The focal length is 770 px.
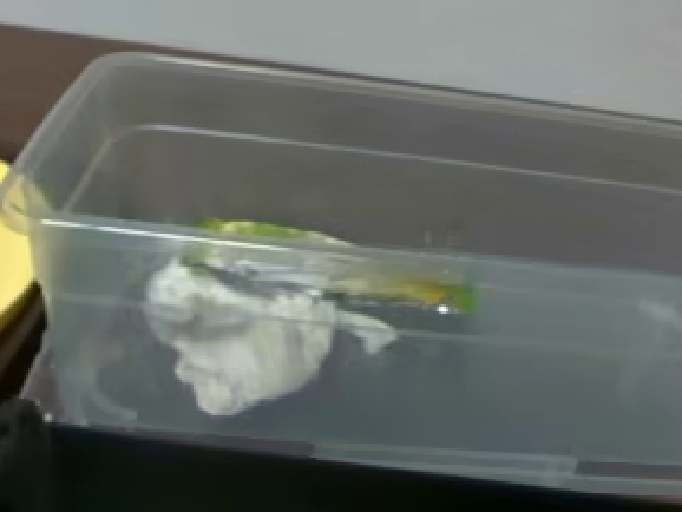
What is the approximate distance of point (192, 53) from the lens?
1.973ft

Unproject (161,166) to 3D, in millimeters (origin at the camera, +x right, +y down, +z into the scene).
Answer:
(-79, -41, 350)

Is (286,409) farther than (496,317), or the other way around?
(286,409)

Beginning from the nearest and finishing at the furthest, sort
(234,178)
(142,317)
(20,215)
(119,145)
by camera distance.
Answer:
(20,215), (142,317), (119,145), (234,178)

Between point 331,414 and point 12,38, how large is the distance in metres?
0.430

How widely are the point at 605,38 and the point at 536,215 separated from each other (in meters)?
0.275

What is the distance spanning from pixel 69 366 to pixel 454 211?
0.185 m

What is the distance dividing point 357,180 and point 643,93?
0.352 m

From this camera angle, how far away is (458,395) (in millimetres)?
289

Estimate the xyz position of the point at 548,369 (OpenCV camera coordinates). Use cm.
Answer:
(7.7, 4.1, 27.9)

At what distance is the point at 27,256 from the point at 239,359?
14.1 centimetres

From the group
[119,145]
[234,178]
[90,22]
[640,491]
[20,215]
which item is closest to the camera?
[20,215]

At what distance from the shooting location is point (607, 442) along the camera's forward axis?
0.990 feet

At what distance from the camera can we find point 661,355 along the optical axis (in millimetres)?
273

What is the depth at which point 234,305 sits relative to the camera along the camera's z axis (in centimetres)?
26.7

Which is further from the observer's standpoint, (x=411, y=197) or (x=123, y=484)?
(x=411, y=197)

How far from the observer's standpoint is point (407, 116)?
1.129ft

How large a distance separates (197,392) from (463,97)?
0.559 ft

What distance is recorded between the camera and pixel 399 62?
600mm

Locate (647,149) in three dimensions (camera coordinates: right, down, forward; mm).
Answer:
(146, -50, 349)

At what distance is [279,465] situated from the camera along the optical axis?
25.7 centimetres

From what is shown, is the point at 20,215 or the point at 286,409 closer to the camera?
the point at 20,215

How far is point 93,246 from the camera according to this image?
0.254 m
